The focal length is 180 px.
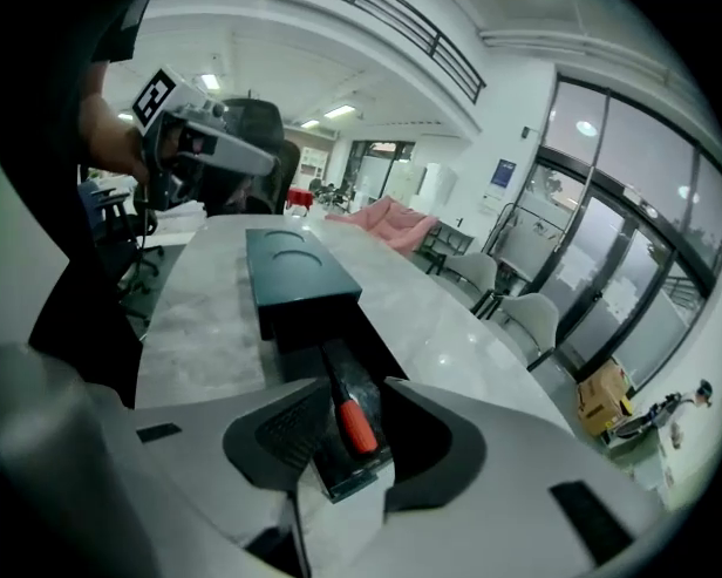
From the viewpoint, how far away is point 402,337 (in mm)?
315

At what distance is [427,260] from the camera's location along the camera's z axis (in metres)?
3.23

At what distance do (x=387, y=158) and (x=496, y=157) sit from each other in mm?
2779

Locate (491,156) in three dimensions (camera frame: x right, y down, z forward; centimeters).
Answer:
(211.8, -214.3, 209.1)

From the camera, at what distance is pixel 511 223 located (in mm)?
2209

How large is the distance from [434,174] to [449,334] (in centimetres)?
332.2

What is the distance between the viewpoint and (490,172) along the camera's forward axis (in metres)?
2.19

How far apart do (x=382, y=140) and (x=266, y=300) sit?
539.8 centimetres

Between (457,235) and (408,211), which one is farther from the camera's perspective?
(457,235)

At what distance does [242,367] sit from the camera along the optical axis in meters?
0.19

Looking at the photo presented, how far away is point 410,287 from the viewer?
0.47 meters

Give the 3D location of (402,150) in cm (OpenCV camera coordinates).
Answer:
(101.3, -333.8, 359.2)

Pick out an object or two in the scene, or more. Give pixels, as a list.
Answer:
- screwdriver (354, 425)

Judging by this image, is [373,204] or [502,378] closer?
[502,378]

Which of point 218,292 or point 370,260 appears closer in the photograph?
point 218,292

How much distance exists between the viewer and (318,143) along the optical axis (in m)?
4.76

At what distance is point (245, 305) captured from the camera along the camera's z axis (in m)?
0.26

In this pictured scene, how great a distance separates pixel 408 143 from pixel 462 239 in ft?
8.92
